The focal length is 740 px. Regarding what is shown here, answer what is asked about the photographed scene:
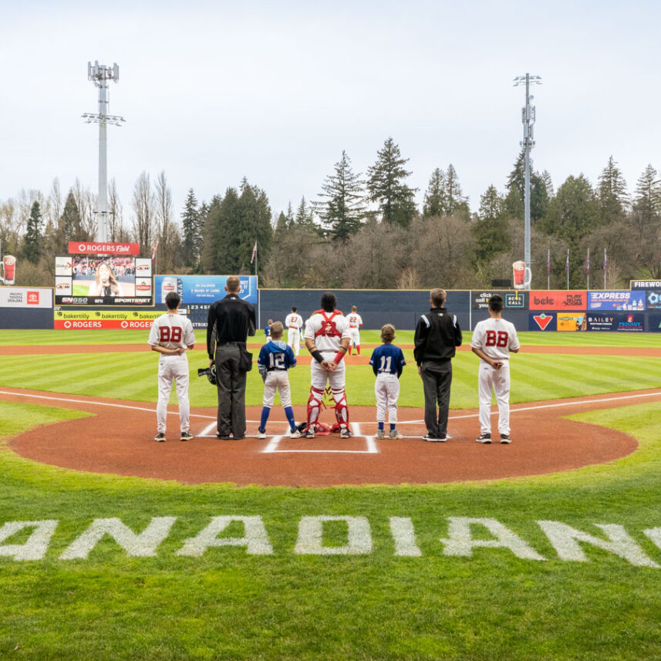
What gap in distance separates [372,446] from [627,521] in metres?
3.95

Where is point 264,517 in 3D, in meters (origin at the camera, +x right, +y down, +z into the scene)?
(-0.55, 1.58, 6.18)

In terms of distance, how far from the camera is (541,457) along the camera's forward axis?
901 centimetres

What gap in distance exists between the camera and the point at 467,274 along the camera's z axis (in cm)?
7803

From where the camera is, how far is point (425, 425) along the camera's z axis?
11.3 meters

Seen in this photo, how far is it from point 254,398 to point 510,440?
246 inches

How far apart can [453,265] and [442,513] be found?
7255 centimetres

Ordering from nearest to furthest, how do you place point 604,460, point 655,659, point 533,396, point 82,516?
point 655,659 < point 82,516 < point 604,460 < point 533,396

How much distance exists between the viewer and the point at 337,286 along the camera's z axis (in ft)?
259

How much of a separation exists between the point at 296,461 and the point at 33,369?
14.8 m

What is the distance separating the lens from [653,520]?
20.6 ft

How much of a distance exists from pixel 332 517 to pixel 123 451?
156 inches

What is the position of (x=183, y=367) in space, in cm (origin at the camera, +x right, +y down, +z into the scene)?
(-195, 49, 972)

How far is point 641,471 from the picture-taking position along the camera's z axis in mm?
8175

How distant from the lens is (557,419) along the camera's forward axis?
39.9 ft

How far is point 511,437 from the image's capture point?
10.4m

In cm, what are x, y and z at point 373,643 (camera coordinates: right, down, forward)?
(23, 168, 391)

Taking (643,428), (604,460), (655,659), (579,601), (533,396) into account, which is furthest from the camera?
(533,396)

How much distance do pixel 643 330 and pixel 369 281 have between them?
32852 millimetres

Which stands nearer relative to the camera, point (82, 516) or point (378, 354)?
point (82, 516)

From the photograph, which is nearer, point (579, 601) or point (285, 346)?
point (579, 601)

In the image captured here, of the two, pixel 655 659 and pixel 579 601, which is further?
pixel 579 601

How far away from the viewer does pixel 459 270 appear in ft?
255
